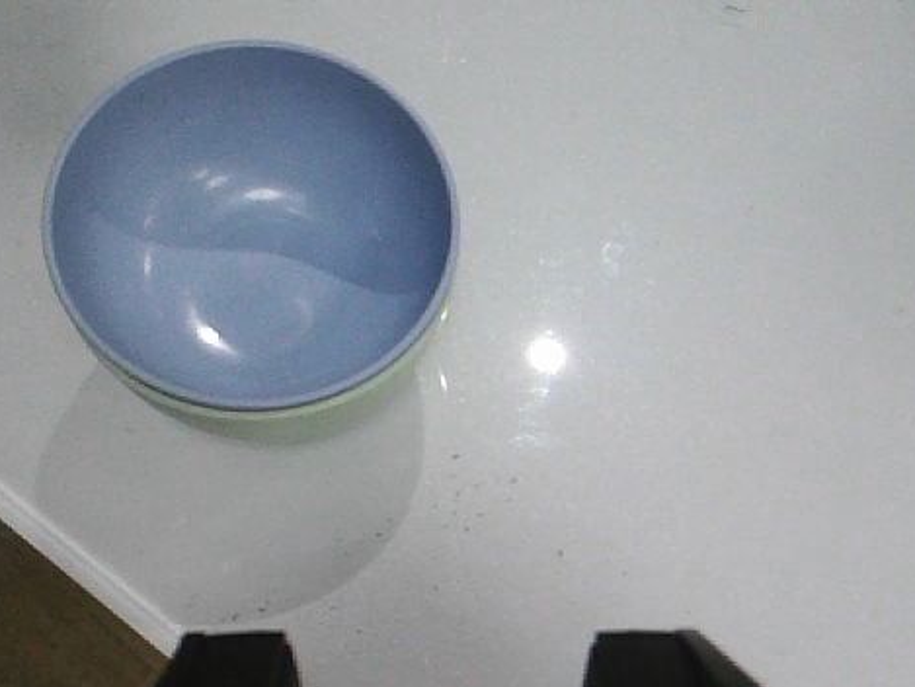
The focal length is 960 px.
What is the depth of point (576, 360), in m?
0.380
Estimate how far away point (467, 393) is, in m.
0.372
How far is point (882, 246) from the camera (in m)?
0.408
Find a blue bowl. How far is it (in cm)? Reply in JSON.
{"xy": [250, 209], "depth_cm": 37.3}
